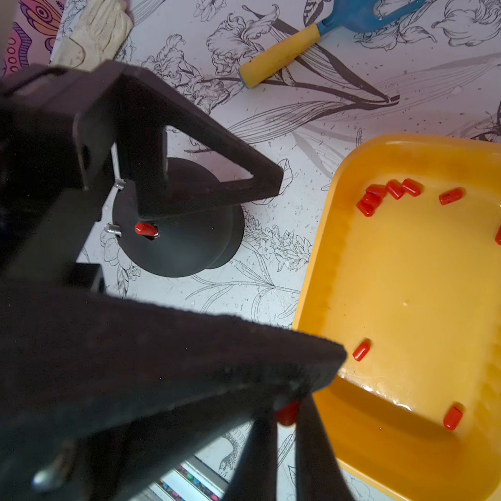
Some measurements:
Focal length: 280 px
How far left or right should I steer the arm to line up with the shallow yellow plastic tray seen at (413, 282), in centimeters? Roughly is fine. Format: JSON Positive means right. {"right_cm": 12}
What's the approach distance from the fingertips to the shallow yellow plastic tray, in centimeters? Roughly is fine. Format: JSON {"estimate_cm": 16}
